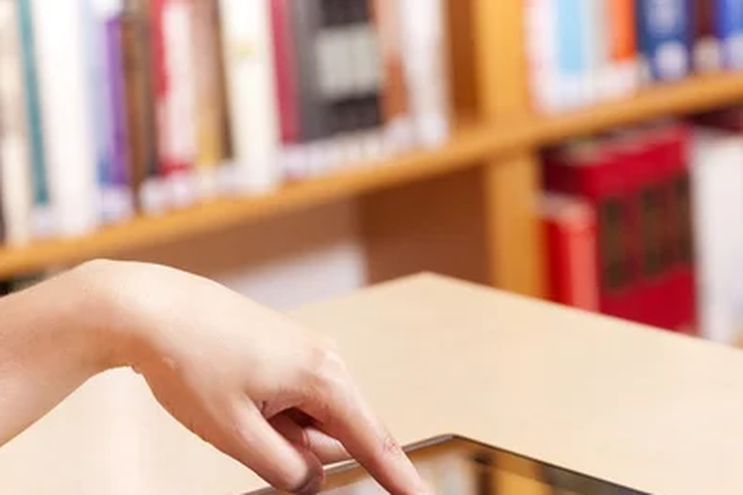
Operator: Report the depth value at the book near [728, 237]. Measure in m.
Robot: Maybe 3.03 meters.
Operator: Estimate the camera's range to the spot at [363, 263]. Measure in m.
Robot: Looks like 2.95 meters.
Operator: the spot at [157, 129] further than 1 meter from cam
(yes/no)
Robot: yes
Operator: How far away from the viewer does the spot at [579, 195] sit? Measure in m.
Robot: It's 2.88 meters away.
